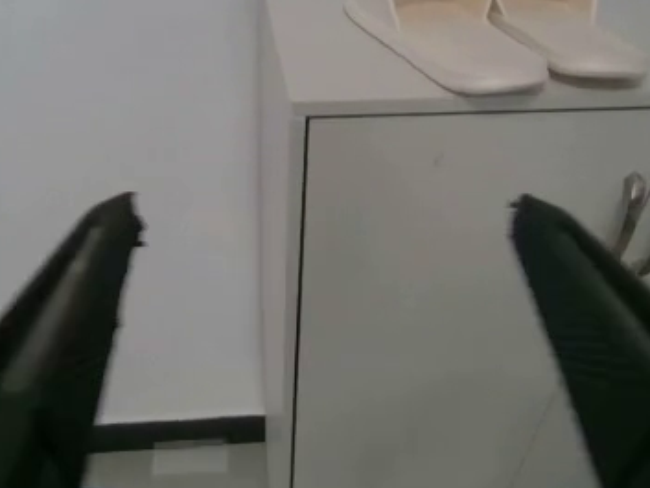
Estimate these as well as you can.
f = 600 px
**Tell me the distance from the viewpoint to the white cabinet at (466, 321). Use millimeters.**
The camera is 437 millimeters from the white cabinet at (466, 321).

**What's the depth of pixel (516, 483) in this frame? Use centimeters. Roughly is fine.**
The camera is 62 centimeters from pixel (516, 483).

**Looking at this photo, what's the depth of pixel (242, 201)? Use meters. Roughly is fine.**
Its depth is about 0.64 meters.

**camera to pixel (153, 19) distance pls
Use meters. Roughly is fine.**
The depth is 0.52 meters.

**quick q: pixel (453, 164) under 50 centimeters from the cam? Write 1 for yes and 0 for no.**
1

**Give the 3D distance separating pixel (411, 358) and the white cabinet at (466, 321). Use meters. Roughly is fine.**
About 0.05 meters apart.

